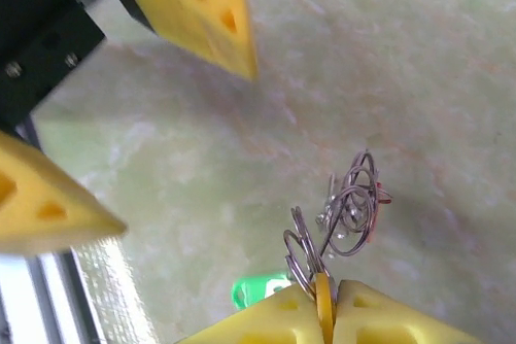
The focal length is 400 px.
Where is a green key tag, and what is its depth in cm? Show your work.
Location: (250, 289)
Edge pixels: (232, 298), (283, 273)
Size in the image = √((283 − 232)² + (298 − 273)²) = 57 px
Actual size ≈ 4.0 cm
Distance = focal length × actual size ÷ size in the image = 400 × 4.0 ÷ 57 = 28.1 cm
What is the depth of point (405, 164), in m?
0.326
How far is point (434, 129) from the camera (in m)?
0.340
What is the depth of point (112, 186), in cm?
31.2
